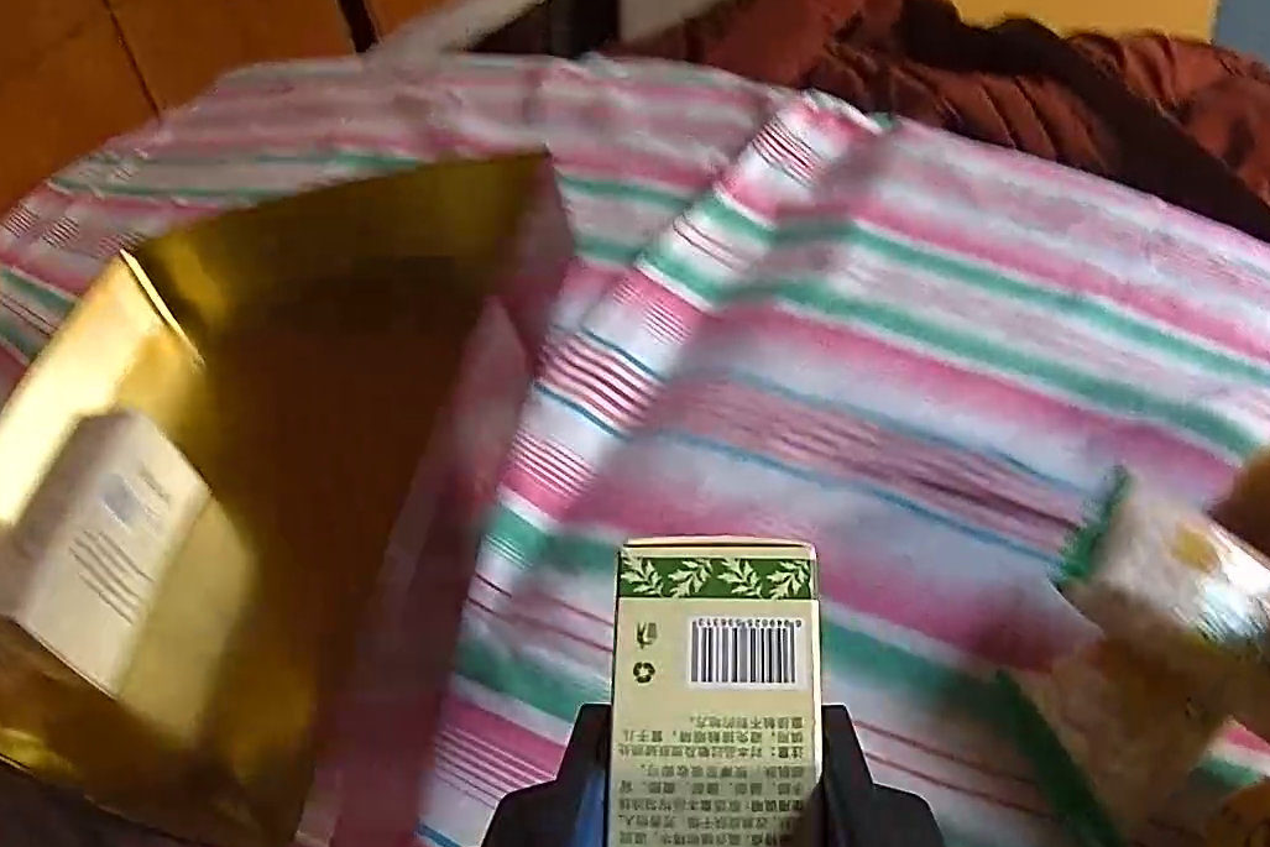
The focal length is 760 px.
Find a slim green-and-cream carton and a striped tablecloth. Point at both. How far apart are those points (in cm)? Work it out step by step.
Slim green-and-cream carton: pixel (715, 775), depth ≈ 10.0 cm
Striped tablecloth: pixel (960, 355), depth ≈ 26.7 cm
Difference in the image plane ≈ 13.5 cm
Depth difference = 26.7 − 10.0 = 16.7 cm
Total distance = √(difference in the image plane² + depth difference²) = √(13.5² + 16.7²) = 21.5 cm
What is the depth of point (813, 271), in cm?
29.7
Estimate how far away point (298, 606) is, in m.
0.232
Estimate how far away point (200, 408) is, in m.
0.298
